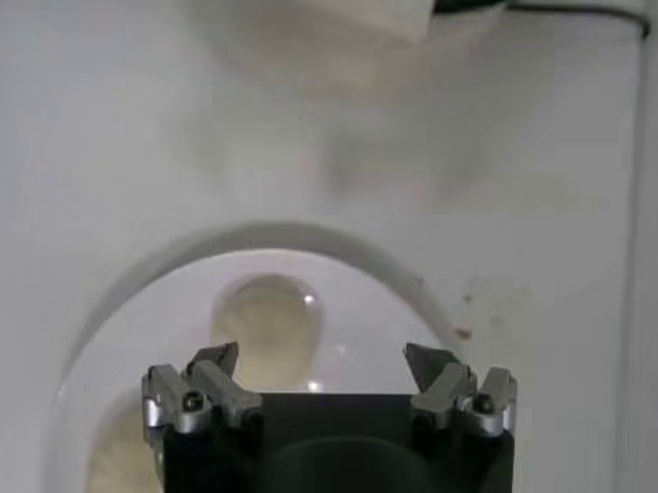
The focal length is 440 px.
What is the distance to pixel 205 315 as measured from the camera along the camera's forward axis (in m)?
0.315

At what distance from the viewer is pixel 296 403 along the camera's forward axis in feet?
0.527

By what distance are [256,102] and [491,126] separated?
7.58 inches

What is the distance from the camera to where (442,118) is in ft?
1.190

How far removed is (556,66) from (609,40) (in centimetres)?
5.5

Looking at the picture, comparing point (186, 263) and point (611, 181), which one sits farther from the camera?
point (611, 181)

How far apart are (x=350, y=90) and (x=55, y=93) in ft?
0.742

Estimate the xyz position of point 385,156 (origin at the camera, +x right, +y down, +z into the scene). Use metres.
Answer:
(0.044, -0.072, 0.353)

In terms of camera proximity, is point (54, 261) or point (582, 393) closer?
point (54, 261)

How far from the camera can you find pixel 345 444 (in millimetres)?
139

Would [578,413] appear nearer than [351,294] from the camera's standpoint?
No

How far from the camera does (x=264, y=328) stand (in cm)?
32.4

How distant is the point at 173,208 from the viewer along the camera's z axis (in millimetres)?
326

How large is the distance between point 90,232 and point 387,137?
24.0 cm

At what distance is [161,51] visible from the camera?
0.332m

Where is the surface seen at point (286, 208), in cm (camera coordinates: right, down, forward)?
(-3.4, -2.9, 33.9)

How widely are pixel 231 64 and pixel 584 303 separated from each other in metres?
0.346

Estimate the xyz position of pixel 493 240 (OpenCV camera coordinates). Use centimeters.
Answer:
(13.3, -0.5, 36.4)

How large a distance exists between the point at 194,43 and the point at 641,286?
417 mm

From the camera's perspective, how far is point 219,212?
0.331 m

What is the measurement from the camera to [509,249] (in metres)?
0.365
